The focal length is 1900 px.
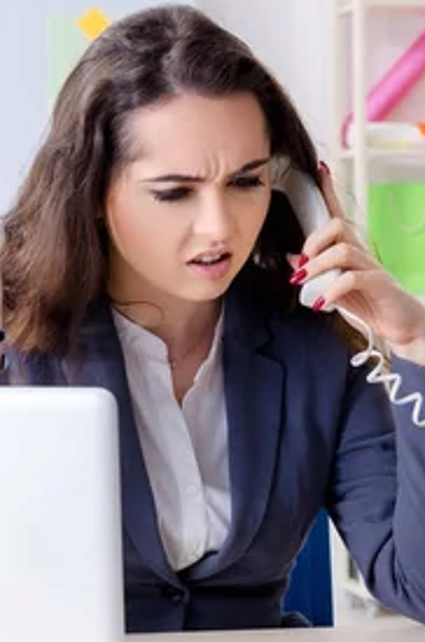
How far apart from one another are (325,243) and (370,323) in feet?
0.31

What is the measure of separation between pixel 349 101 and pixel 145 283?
296 centimetres

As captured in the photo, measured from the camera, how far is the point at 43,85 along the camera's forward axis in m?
4.53

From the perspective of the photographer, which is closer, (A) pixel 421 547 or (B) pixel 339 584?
(A) pixel 421 547

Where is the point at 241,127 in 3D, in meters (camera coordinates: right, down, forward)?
(0.03, -0.20, 1.96)

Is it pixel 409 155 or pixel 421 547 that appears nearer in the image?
pixel 421 547

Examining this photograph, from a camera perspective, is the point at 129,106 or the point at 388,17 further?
the point at 388,17

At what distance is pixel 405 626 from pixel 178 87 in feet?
1.97

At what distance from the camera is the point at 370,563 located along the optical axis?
6.36ft

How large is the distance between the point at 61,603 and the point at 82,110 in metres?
0.81

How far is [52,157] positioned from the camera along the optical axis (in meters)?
2.03

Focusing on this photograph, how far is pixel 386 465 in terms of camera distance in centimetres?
199

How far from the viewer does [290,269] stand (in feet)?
6.83

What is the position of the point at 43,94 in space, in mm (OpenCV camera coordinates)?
(-402, -538, 4533)

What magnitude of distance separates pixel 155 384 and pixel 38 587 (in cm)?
69

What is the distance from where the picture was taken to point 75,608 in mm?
1311

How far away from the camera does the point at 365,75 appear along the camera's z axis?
465 cm

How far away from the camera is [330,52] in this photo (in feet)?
15.7

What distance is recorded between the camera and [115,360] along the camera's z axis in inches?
77.1

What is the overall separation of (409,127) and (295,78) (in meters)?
0.34

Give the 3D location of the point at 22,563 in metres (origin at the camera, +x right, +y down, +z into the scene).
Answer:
(-0.13, 0.17, 1.31)
